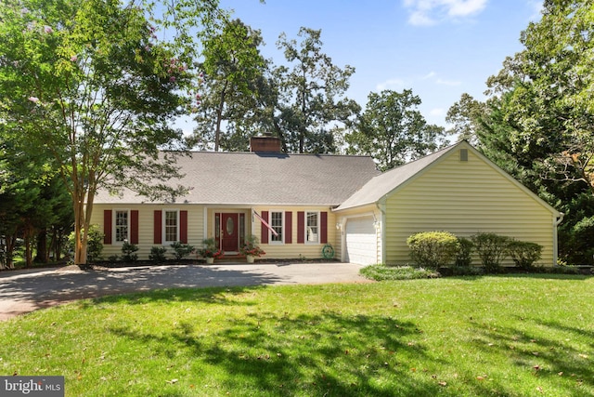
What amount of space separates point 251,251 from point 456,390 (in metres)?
13.5

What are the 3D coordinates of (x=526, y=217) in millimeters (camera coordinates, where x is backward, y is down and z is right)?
(-13734, 673, 8329)

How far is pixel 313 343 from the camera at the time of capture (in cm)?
516

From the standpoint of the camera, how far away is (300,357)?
4672mm

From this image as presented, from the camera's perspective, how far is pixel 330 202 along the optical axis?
1825 centimetres

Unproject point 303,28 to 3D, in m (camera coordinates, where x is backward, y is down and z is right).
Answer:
(-33.69, -15.11, 0.62)

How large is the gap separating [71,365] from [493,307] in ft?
22.6

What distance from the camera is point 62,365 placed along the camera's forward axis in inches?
176

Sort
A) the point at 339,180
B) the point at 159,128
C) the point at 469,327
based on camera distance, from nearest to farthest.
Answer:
the point at 469,327, the point at 159,128, the point at 339,180

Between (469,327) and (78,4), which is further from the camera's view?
(78,4)

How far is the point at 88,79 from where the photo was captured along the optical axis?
1288cm

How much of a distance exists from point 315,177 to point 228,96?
1576 centimetres

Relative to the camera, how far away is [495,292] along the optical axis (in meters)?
8.53

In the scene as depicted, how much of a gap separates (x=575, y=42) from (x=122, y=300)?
13369 millimetres

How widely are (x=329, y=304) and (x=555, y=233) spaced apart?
1093 centimetres

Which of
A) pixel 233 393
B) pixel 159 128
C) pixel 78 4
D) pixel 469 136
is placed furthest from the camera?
pixel 469 136

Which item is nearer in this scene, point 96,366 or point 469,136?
point 96,366

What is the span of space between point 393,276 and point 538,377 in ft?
22.1

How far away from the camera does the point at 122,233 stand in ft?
55.6

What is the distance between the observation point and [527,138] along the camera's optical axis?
15047 millimetres

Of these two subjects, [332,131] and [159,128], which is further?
[332,131]

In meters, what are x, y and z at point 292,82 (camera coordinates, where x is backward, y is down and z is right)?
(-34.19, -10.47, -0.38)

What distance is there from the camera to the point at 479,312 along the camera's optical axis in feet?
22.0
